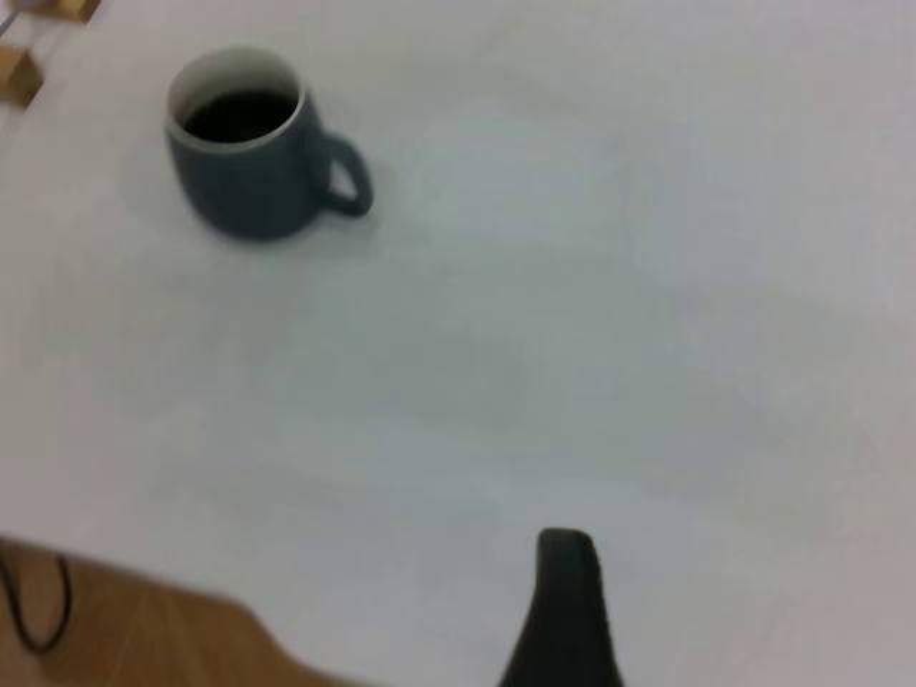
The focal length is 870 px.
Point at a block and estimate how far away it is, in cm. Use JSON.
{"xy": [20, 75], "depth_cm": 61.1}
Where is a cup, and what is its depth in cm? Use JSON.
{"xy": [252, 150], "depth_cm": 50.9}
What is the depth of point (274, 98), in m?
0.538
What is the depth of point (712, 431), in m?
0.510
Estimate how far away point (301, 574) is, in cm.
46.4
